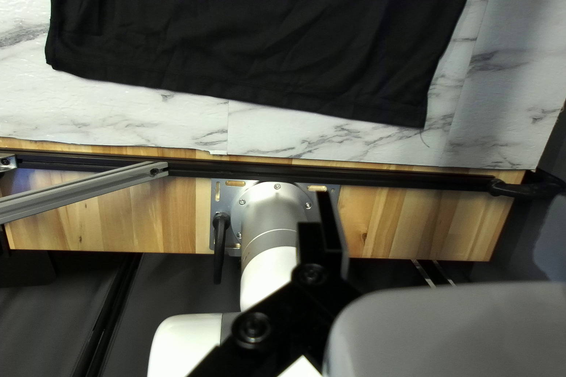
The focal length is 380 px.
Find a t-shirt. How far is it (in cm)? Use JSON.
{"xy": [334, 58], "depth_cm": 47.4}
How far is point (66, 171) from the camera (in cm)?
51.1
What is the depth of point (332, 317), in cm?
9.1
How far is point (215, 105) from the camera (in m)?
0.492
